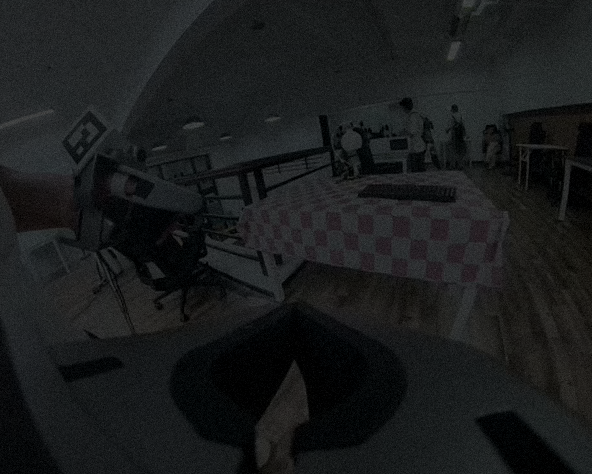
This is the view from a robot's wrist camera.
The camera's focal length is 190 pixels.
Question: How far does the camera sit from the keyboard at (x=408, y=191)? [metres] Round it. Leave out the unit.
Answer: 0.9

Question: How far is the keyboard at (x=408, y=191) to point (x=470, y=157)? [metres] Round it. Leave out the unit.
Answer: 6.1

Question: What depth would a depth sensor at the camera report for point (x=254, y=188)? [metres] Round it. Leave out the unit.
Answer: 1.5

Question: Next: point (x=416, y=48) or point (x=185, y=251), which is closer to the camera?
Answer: point (x=185, y=251)

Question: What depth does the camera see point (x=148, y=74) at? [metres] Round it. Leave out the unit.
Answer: 1.4

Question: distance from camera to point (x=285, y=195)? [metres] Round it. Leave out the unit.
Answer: 1.4

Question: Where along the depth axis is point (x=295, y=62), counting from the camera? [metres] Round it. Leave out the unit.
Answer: 4.0

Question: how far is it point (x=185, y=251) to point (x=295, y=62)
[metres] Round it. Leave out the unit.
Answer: 5.5

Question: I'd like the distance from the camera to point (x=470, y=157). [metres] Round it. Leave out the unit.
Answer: 4.3

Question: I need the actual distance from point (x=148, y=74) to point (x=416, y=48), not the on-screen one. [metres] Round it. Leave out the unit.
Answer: 6.6

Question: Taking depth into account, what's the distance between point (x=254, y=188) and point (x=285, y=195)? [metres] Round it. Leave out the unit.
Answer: 0.3

